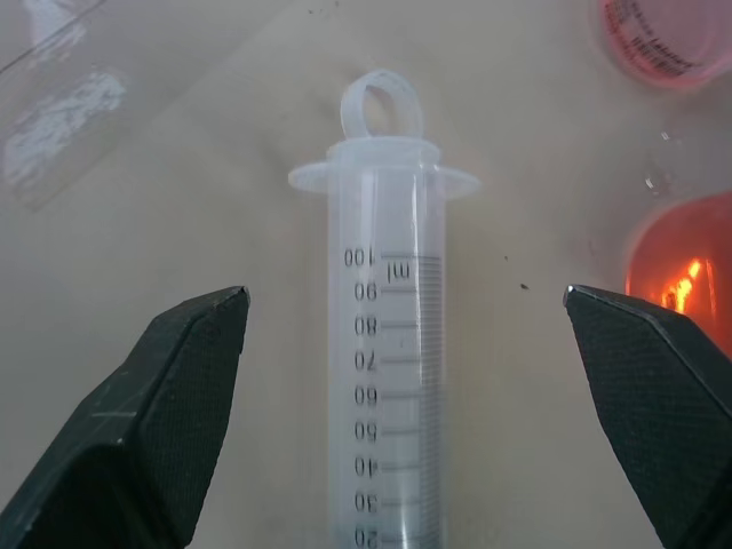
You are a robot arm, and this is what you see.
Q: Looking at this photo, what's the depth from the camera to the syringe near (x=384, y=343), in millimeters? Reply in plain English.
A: Along the camera's viewing axis, the syringe near (x=384, y=343) is 117 mm out.
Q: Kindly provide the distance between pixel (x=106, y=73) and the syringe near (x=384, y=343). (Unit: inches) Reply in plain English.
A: In the real scene, pixel (x=106, y=73) and the syringe near (x=384, y=343) are separated by 4.9 in, point to point.
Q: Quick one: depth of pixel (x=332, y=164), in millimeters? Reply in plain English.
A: Pixel (x=332, y=164) lies at roughly 133 mm from the camera.
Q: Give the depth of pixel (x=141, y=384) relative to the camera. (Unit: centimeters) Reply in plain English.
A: Pixel (x=141, y=384) sits 6.2 cm from the camera.
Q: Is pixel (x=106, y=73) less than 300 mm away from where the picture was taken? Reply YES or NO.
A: YES
